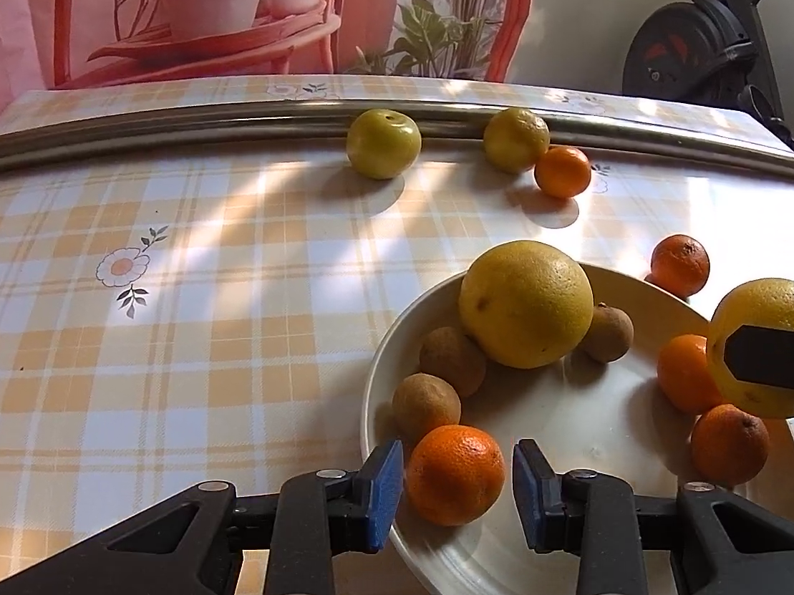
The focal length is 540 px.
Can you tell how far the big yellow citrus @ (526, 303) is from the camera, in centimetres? 20.7 centimetres.
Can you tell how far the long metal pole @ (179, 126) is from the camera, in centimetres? 31.3 centimetres.
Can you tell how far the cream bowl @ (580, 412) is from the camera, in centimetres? 23.2 centimetres.
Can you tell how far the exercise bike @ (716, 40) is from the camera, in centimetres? 105.7 centimetres.
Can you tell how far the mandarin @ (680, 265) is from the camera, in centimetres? 29.1 centimetres.
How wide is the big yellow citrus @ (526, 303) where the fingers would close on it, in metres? 0.054 metres.
